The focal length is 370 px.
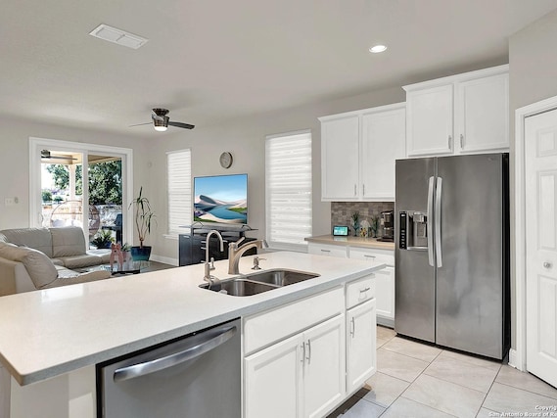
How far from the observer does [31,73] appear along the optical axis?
12.3 feet

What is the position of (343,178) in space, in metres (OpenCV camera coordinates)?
(0.76, -0.36, 4.38)

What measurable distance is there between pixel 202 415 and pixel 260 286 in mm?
836

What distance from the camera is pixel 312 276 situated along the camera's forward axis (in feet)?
7.38

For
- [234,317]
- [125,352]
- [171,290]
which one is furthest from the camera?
[171,290]

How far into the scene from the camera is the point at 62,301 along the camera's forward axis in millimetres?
1595

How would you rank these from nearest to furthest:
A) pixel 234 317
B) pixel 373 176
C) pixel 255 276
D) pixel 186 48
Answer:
pixel 234 317 → pixel 255 276 → pixel 186 48 → pixel 373 176

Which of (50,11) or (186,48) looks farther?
(186,48)

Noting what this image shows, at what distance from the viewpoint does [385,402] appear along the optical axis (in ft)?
8.07

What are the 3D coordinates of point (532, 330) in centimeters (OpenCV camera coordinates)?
(192, 92, 286)

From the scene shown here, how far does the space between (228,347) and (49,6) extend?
8.37ft

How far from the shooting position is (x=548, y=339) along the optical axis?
107 inches

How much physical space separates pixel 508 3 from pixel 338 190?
2374 millimetres

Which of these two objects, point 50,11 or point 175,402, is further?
point 50,11

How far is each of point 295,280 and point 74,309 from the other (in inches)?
50.8

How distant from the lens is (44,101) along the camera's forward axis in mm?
4789

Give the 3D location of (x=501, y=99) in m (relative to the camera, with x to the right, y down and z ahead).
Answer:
(1.89, -0.93, 3.20)

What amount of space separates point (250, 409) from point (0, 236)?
3780 mm

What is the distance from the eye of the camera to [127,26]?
9.07 feet

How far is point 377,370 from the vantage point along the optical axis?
2932 mm

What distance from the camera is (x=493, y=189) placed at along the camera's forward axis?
3070 mm

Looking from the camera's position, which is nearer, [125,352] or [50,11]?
[125,352]

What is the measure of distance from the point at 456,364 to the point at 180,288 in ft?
8.05
